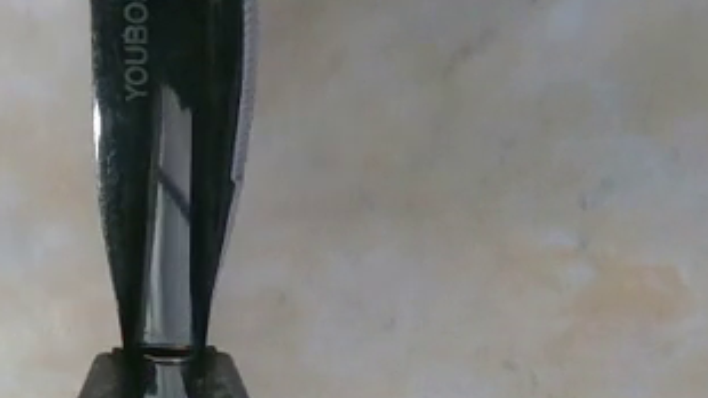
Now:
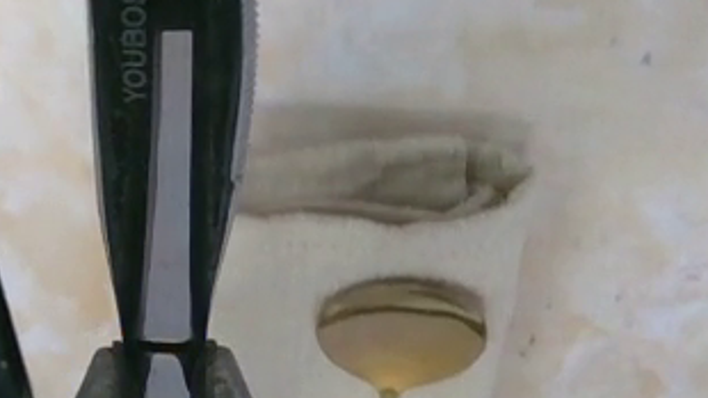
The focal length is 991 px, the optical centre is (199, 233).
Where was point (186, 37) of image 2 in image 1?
moved
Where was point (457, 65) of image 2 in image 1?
out of view
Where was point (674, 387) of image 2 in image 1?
out of view
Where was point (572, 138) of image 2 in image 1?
out of view
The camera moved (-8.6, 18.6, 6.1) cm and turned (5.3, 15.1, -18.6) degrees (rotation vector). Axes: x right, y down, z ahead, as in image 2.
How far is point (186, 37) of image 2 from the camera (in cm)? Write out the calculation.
Match in image 1: it moved, so can't triangulate
Depth by eye ≈ 9.4 cm
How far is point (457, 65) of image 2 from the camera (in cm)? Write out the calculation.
Match in image 1: out of view, so can't triangulate
Depth by eye ≈ 21.8 cm
